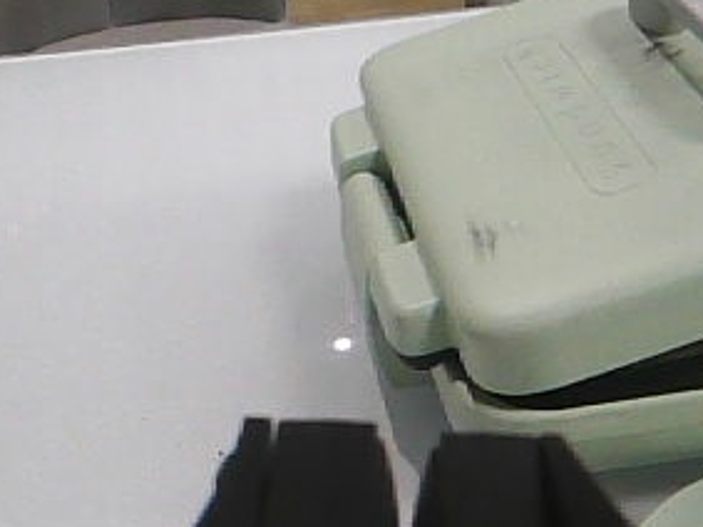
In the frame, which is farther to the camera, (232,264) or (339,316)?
(232,264)

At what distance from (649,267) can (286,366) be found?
0.202 metres

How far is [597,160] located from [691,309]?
0.083 metres

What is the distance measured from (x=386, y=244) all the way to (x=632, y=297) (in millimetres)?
118

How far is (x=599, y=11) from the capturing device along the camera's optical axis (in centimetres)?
57.7

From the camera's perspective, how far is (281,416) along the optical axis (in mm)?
536

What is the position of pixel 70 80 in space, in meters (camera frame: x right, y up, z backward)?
(-0.196, 0.128, -0.864)

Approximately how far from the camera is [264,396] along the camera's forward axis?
21.60 inches

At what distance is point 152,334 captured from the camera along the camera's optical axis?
595 millimetres

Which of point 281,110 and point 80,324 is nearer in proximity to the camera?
point 80,324

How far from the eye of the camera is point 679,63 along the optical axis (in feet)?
1.698

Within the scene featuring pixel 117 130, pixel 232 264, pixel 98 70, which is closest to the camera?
pixel 232 264

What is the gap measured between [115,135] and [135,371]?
0.256 meters

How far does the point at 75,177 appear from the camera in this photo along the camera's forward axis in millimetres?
737

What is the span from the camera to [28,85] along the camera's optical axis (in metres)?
0.858

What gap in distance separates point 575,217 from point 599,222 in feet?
0.034

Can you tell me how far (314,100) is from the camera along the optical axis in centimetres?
81.9

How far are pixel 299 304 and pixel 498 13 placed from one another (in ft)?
0.581

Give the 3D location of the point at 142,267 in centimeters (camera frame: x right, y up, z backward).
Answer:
(-10.9, -0.2, -64.8)

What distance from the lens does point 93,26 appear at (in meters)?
1.749

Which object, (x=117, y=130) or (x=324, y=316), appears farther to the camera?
(x=117, y=130)

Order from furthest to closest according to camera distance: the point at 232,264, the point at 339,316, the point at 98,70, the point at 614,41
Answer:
1. the point at 98,70
2. the point at 232,264
3. the point at 339,316
4. the point at 614,41

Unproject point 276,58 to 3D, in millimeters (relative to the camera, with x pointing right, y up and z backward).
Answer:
(-54, 149, -885)
